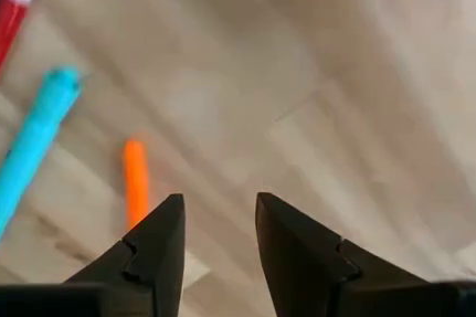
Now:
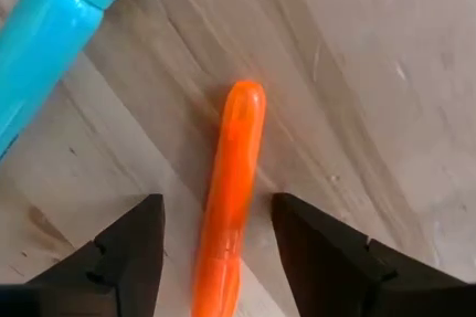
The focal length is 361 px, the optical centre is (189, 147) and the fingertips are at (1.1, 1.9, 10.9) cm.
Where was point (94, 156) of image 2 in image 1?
[70, 184]
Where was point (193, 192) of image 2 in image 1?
[122, 195]
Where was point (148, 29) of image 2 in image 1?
[81, 123]
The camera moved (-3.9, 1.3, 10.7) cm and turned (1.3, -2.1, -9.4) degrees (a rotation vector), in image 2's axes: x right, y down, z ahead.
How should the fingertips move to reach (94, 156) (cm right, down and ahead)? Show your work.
In image 1: (70, 184)
Lens distortion: small
Corrected for the turn = (70, 184) rotated by (-1.3, 2.1, 9.4) degrees = (79, 173)
Disparity in y = 173 - 156 = 17 px
Pixels from centre = 173 - 147 = 26 px
Depth = (focal length * move down - pixels from centre * move ahead) / disparity = (361 * 1.3 - 26 * 10.7) / 17 = (469.3 - 278.2) / 17 = 191.1 / 17 = 11.2 cm
Right of the camera = (x - centre x) * depth / focal length = (94 - 189) * 11.2 / 361 = -2.9 cm
Down from the camera = (y - centre y) * depth / focal length = (156 - 147) * 11.2 / 361 = 0.3 cm
Offset = (right, down, depth) - fingertips = (-2.9, 0.3, 11.2) - (1.1, 1.9, 10.9) = (-4.0, -1.6, 0.3) cm
Between the fingers? maybe
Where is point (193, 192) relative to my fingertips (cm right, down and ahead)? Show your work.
In image 1: (122, 195)
Lens distortion: small
Corrected for the turn = (122, 195) rotated by (-1.3, 2.1, 9.4) degrees = (128, 193)
Disparity in x = 128 - 193 = -65 px
Pixels from centre = 128 - 189 = -61 px
Depth = (focal length * move right - pixels from centre * move ahead) / disparity = (361 * (-3.9) - (-61) * 10.7) / (-65) = (-1407.9 - (-652.7)) / (-65) = -755.2 / (-65) = 11.6 cm
Right of the camera = (x - centre x) * depth / focal length = (193 - 189) * 11.6 / 361 = 0.1 cm
Down from the camera = (y - centre y) * depth / focal length = (192 - 147) * 11.6 / 361 = 1.4 cm
Offset = (right, down, depth) - fingertips = (0.1, 1.4, 11.6) - (1.1, 1.9, 10.9) = (-1.0, -0.5, 0.7) cm
Between the fingers? maybe
